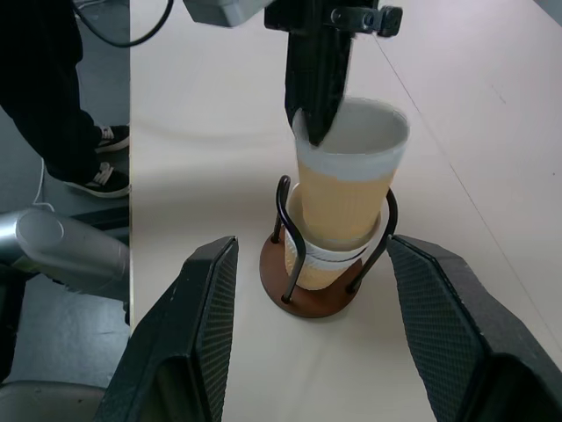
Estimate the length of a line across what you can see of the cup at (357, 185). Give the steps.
Physical size ≈ 9.2 cm
Opposite edges: (347, 98), (363, 237)
Apparent size = √((363 - 347)² + (237 - 98)²) = 140 px
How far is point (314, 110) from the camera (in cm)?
18.9
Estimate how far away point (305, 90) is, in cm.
18.8
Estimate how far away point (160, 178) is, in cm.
39.5
